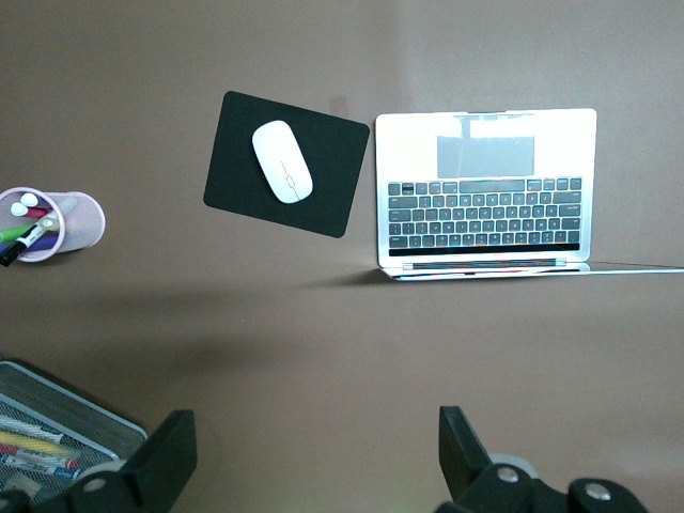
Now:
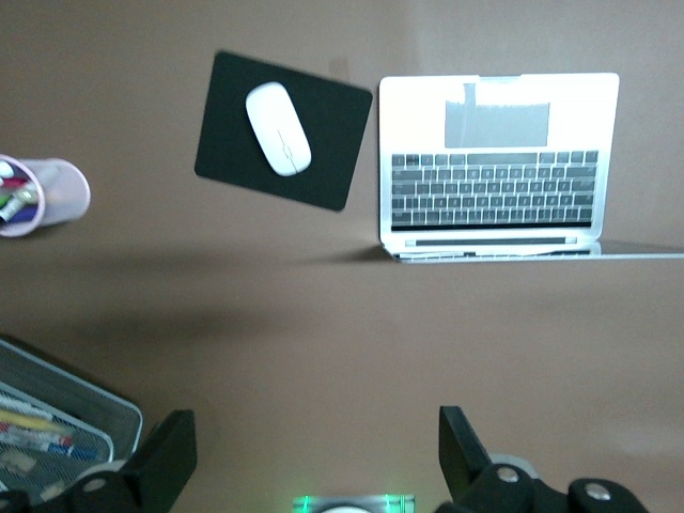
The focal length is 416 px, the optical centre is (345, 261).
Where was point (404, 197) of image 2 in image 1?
[400, 223]
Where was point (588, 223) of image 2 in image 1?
[576, 245]
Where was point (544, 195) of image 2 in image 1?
[533, 219]
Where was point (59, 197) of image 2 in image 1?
[77, 225]
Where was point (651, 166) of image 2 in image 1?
[632, 191]
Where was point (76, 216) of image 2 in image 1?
[92, 243]
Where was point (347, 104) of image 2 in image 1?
[346, 138]
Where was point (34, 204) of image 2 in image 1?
[55, 232]
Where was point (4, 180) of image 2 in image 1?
[29, 209]
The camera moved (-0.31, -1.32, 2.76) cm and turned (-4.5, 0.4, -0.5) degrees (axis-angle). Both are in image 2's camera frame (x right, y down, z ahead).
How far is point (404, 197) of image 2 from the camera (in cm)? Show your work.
Same point in image 1: (400, 223)
Lens distortion: small
With the camera's turn undone = (400, 223) rotated by (4.5, -0.4, 0.5) degrees = (398, 190)
Parallax in y = 190 - 197 = -7 px, too small to triangulate
Depth by eye ≈ 55.0 cm
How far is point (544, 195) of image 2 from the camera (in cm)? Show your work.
Same point in image 1: (533, 219)
Lens distortion: small
With the camera's turn undone = (533, 219) rotated by (4.5, -0.4, 0.5) degrees = (532, 188)
Parallax in x = 532 - 544 = -12 px
Pixels from centre = 532 - 345 = 187 px
Depth = (focal length · move right - pixels from centre · move ahead) / parallax = (416 · (-0.31) - 187 · 2.76) / (-12) = (-128.96 - 516.12) / (-12) = -645.08 / (-12) = 53.8 cm
